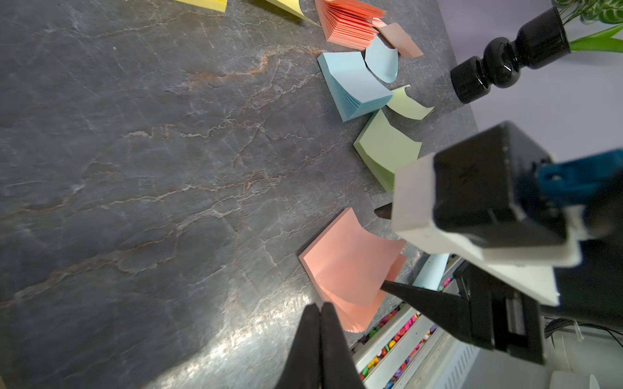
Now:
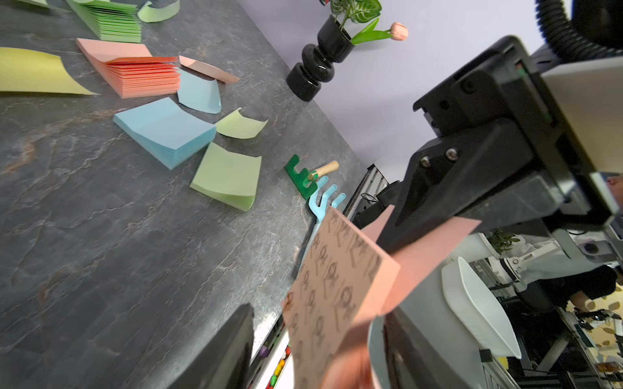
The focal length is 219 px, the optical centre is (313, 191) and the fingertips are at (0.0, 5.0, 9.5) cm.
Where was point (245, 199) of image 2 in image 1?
[392, 179]
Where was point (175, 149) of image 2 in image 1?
[361, 103]
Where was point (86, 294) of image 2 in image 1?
[269, 201]
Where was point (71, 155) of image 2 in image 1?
[286, 78]
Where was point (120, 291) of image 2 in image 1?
[288, 211]
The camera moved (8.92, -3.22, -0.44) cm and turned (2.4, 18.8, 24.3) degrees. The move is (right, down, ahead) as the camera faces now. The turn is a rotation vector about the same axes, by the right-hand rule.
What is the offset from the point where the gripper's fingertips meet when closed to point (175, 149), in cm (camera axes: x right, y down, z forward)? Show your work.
In image 1: (361, 103)
Lens distortion: small
Without the rotation = (361, 103) rotated by (-2.4, -18.8, -24.3) degrees = (252, 116)
Parallax in x = 252 − 175 = 77 px
Pixels from centre = 252 − 313 = -61 px
Depth = (focal length × move right − pixels from centre × move ahead) / parallax = (219 × 8.92 − (-61) × (-0.44)) / 77 = (1953.48 − 26.84) / 77 = 1926.64 / 77 = 25.0 cm
Right of the camera ≈ -15.9 cm
Down from the camera ≈ -4.5 cm
From the fingertips = (right, down, depth) − fingertips = (-15.9, -4.5, 25.0) − (0.0, 5.0, 9.5) = (-15.9, -9.5, 15.5) cm
Between the fingers? no
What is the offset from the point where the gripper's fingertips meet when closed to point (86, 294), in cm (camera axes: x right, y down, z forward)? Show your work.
In image 1: (269, 201)
Lens distortion: small
Without the rotation = (269, 201) rotated by (-2.4, -18.8, -24.3) degrees = (199, 248)
Parallax in x = 199 − 86 = 113 px
Pixels from centre = 199 − 313 = -114 px
Depth = (focal length × move right − pixels from centre × move ahead) / parallax = (219 × 8.92 − (-114) × (-0.44)) / 113 = (1953.48 − 50.16) / 113 = 1903.32 / 113 = 16.8 cm
Right of the camera ≈ -17.5 cm
Down from the camera ≈ 7.4 cm
From the fingertips = (right, down, depth) − fingertips = (-17.5, 7.4, 16.8) − (0.0, 5.0, 9.5) = (-17.5, 2.4, 7.3) cm
Between the fingers? no
